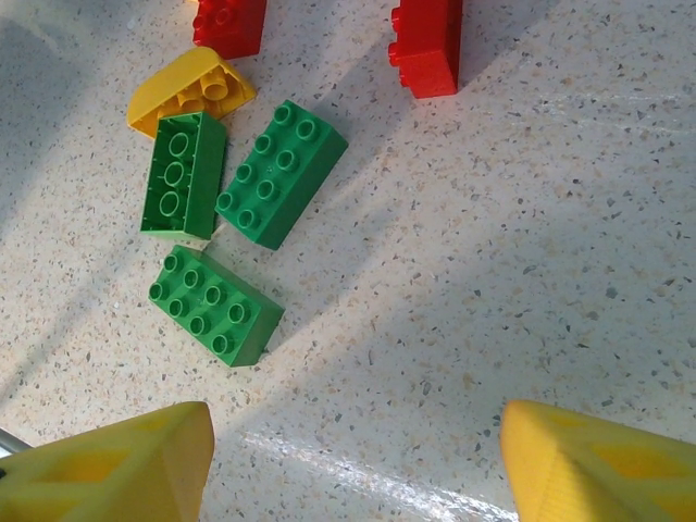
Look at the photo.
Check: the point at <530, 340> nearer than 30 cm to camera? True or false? True.
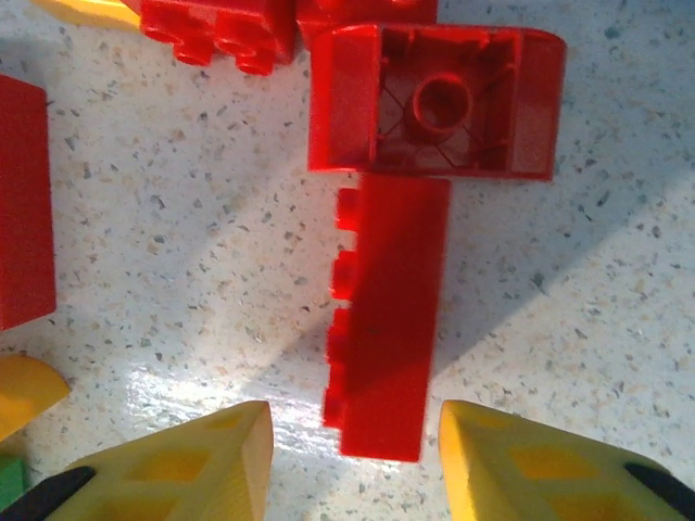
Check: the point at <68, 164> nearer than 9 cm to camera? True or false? False.
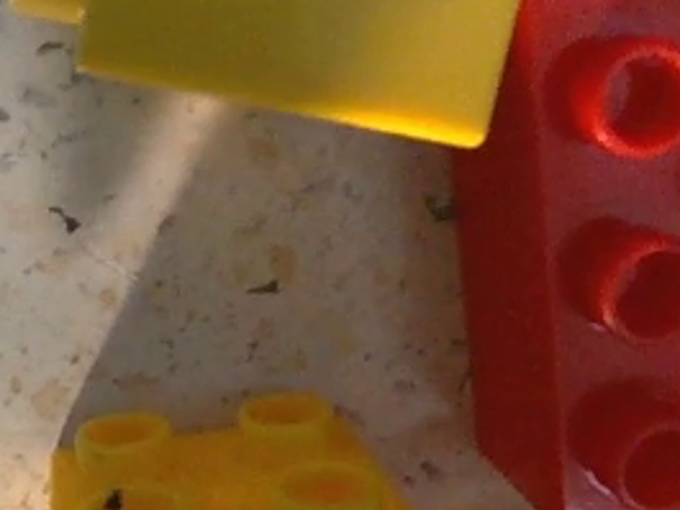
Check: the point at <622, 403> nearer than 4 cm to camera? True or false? False.
